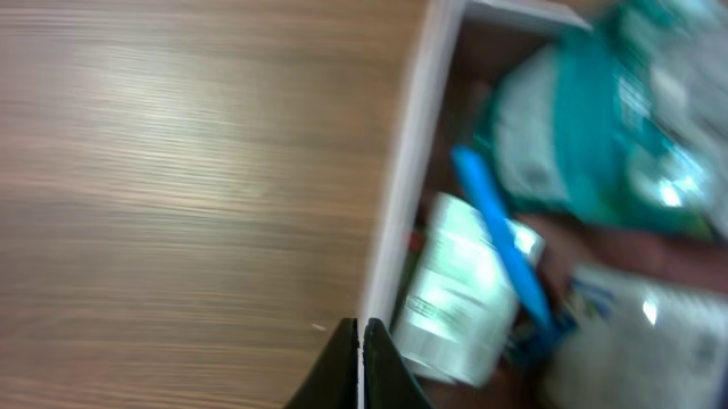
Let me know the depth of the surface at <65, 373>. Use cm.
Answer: 23.8 centimeters.
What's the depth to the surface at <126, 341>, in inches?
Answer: 9.4 inches.
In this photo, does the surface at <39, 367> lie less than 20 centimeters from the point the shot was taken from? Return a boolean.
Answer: False
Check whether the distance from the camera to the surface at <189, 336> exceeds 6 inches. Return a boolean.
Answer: True
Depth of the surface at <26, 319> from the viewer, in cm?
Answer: 23.6 centimeters.
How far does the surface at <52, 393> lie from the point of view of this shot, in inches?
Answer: 9.4 inches.
